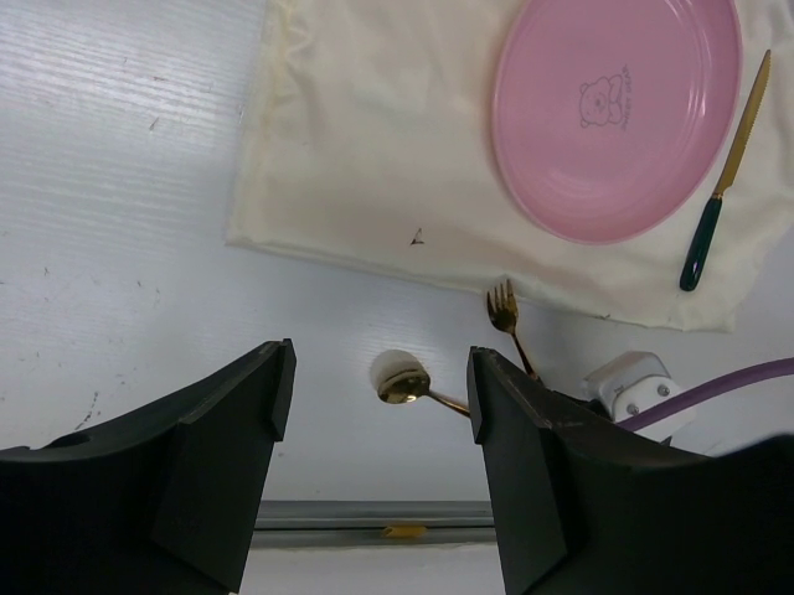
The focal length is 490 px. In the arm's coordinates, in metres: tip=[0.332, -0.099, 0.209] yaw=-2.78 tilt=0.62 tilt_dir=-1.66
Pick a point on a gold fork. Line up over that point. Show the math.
Gold fork: pixel (503, 306)
Going straight down, the gripper lands at: (302, 236)
Error right in the picture ≈ 0.153 m
Error up in the picture ≈ -0.064 m
Picture right, in the arm's axes = (cos(yaw), sin(yaw)) = (cos(-2.78), sin(-2.78)) = (-0.935, -0.354)
Picture up, in the arm's axes = (-sin(yaw), cos(yaw)) = (0.354, -0.935)
Move = error right × picture right + error up × picture up = 0.153 × (-0.935, -0.354) + (-0.064) × (0.354, -0.935) = (-0.166, 0.006) m
New position = tip + move = (0.332, -0.099) + (-0.166, 0.006) = (0.166, -0.093) m
Length of the move = √((-0.166)² + 0.006²) = 0.166 m
Lined up before the move (within 0.02 m)? 0.166 ≥ 0.02, so no
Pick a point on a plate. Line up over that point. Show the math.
Plate: pixel (615, 98)
Going straight down, the gripper lands at: (302, 236)
Error right in the picture ≈ 0.229 m
Error up in the picture ≈ 0.091 m
Picture right, in the arm's axes = (cos(yaw), sin(yaw)) = (cos(-2.78), sin(-2.78)) = (-0.935, -0.354)
Picture up, in the arm's axes = (-sin(yaw), cos(yaw)) = (0.354, -0.935)
Move = error right × picture right + error up × picture up = 0.229 × (-0.935, -0.354) + 0.091 × (0.354, -0.935) = (-0.182, -0.166) m
New position = tip + move = (0.332, -0.099) + (-0.182, -0.166) = (0.150, -0.265) m
Length of the move = √((-0.182)² + (-0.166)²) = 0.246 m
Lined up before the move (within 0.02 m)? 0.246 ≥ 0.02, so no
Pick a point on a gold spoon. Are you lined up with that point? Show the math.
Gold spoon: pixel (410, 384)
Going straight down, the gripper lands at: (302, 236)
Error right in the picture ≈ 0.075 m
Error up in the picture ≈ -0.120 m
Picture right, in the arm's axes = (cos(yaw), sin(yaw)) = (cos(-2.78), sin(-2.78)) = (-0.935, -0.354)
Picture up, in the arm's axes = (-sin(yaw), cos(yaw)) = (0.354, -0.935)
Move = error right × picture right + error up × picture up = 0.075 × (-0.935, -0.354) + (-0.120) × (0.354, -0.935) = (-0.113, 0.086) m
New position = tip + move = (0.332, -0.099) + (-0.113, 0.086) = (0.219, -0.013) m
Length of the move = √((-0.113)² + 0.086²) = 0.142 m
Lined up (within 0.02 m)? 0.142 ≥ 0.02, so no
